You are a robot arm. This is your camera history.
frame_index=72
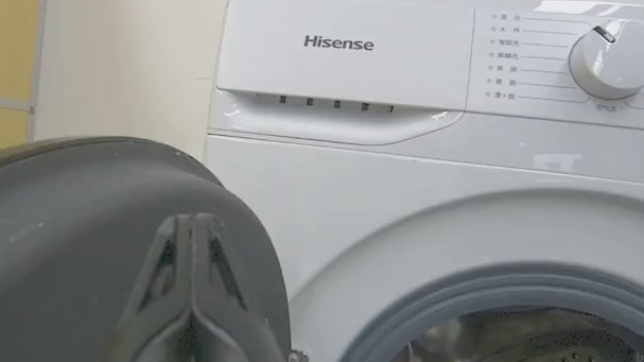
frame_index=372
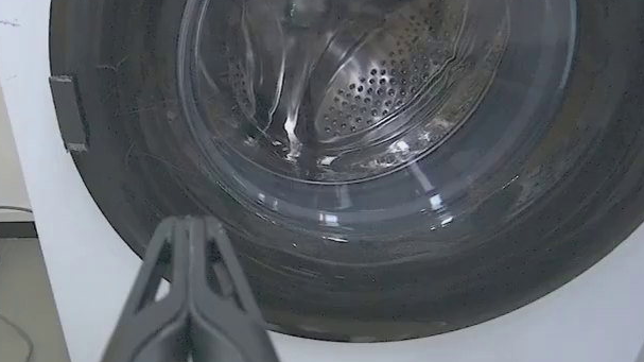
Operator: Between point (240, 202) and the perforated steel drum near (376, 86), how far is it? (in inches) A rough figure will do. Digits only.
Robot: 6
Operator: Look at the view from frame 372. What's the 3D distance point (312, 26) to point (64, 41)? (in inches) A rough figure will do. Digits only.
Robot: 8
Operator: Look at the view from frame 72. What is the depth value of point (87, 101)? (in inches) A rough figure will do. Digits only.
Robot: 39
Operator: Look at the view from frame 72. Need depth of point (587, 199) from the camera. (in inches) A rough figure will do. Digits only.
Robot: 18
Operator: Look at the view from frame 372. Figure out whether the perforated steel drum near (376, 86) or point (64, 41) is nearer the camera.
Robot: point (64, 41)
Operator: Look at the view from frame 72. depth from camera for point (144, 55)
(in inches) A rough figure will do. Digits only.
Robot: 39
